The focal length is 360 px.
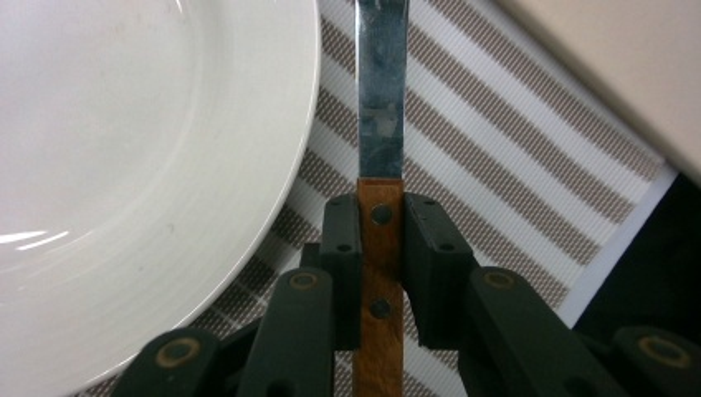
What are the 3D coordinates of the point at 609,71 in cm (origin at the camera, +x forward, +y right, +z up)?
(15.5, 11.3, 5.5)

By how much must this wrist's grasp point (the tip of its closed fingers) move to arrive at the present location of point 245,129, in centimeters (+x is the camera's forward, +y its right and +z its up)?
(0.4, -4.4, 3.0)

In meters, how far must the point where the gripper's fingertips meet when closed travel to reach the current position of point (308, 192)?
0.042

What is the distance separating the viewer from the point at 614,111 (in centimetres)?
16.0

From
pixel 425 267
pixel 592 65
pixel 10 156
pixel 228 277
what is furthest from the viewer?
pixel 592 65

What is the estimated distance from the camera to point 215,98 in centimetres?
12.6

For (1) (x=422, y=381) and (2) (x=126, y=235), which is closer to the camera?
(2) (x=126, y=235)

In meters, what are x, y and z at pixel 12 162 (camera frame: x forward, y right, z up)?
(0.128, -0.122, 0.013)

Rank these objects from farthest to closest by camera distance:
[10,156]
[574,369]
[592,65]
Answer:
[592,65]
[10,156]
[574,369]

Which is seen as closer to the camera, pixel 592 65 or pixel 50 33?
pixel 50 33

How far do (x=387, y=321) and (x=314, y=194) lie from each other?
66 mm

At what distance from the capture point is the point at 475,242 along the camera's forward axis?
15.2 centimetres

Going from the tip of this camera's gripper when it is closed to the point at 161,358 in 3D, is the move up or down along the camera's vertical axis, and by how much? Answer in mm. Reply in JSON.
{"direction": "down", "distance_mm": 16}

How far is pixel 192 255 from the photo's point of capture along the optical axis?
11.4 centimetres

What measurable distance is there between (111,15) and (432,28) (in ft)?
0.412

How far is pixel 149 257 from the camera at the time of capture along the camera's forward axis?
117 millimetres

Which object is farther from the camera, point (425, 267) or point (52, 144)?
point (52, 144)

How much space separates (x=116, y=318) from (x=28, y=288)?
3.3 cm

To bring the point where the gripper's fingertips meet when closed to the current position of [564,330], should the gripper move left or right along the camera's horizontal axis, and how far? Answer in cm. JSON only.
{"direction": "right", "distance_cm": 2.3}

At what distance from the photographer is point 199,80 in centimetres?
13.1

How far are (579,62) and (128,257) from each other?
0.634 feet

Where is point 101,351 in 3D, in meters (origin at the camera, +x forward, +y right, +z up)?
(0.107, -0.075, -0.046)

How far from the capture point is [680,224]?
0.162 meters

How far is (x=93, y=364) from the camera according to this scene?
10.5 cm

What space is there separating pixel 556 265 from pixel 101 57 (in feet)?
0.662

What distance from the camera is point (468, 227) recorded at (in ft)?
0.497

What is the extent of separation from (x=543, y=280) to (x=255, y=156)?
0.130m
